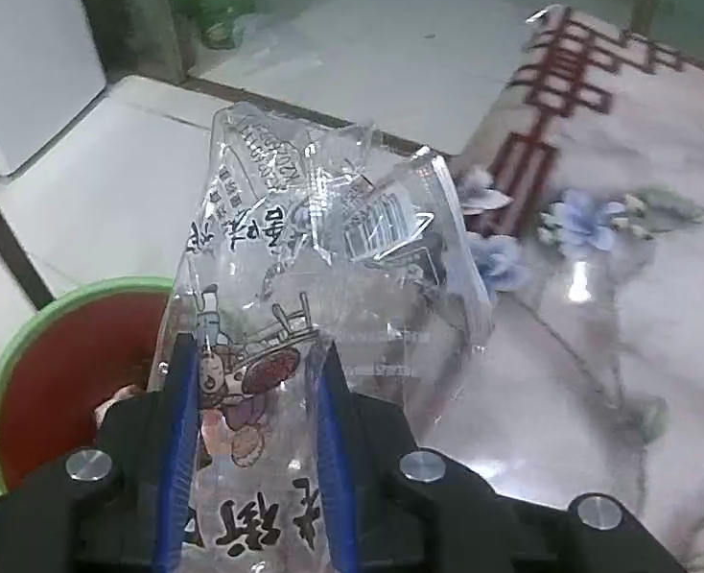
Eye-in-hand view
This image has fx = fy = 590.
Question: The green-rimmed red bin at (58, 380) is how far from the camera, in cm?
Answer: 47.3 centimeters or so.

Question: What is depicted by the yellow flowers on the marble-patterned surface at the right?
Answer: The flowers are blue, not yellow.

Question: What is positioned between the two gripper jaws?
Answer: A clear printed plastic wrapper.

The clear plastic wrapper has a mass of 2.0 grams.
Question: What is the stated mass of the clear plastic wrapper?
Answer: The stated mass of the wrapper is 2.0 grams.

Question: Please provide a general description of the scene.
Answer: A black gripper with blue-lined jaws holds a crumpled, transparent plastic wrapper printed with dark characters and a cartoon illustration. A round red container with a green rim stands to the left on a pale tiled floor. To the right is a glossy, marble-patterned surface decorated with flowers and a dark red geometric design.

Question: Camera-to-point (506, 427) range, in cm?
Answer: About 32.0 centimeters from the camera.

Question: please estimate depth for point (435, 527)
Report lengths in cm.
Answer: It's 7.4 centimeters away.

